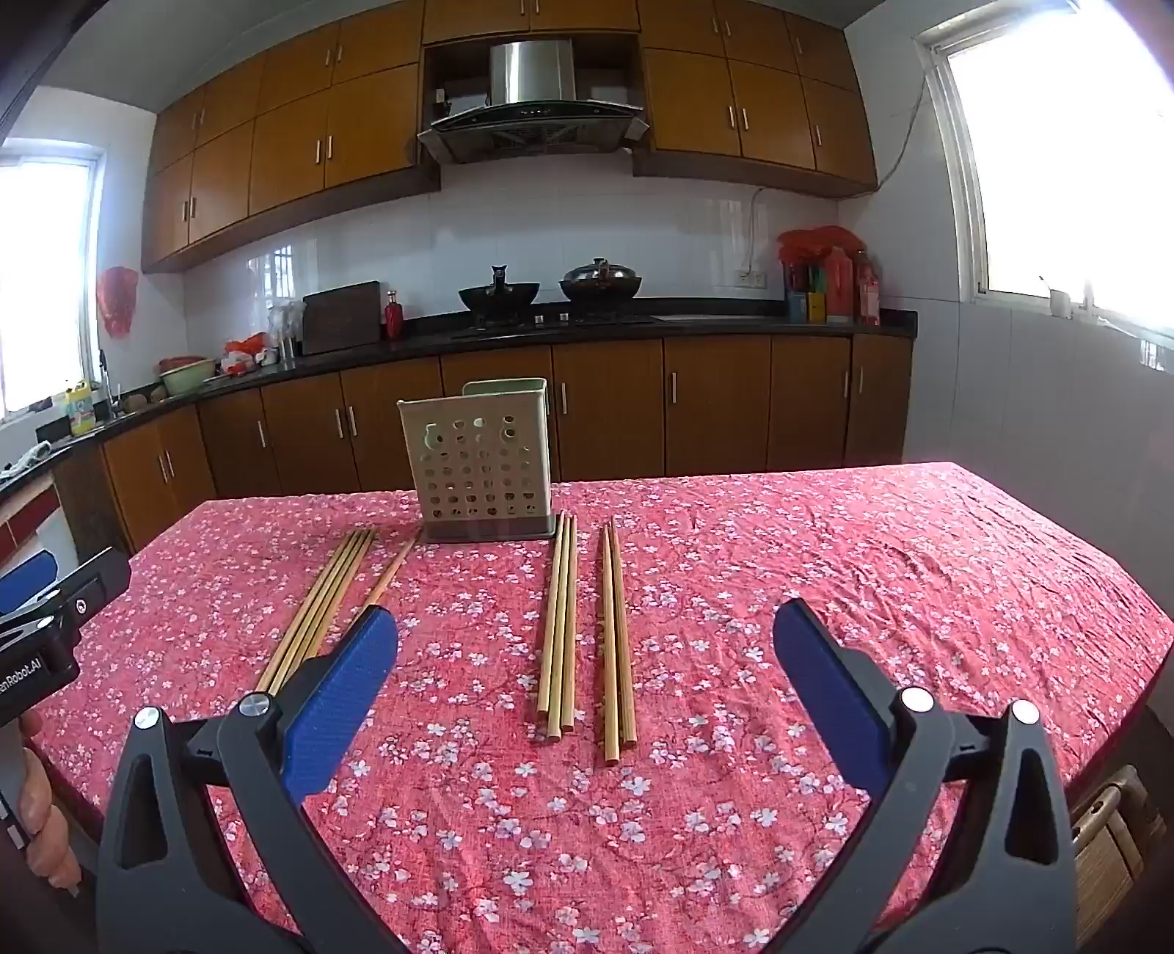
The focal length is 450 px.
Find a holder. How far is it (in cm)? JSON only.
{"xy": [478, 463], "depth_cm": 40.1}
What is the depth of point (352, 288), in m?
1.761
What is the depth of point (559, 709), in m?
0.230
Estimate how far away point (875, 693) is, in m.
0.063
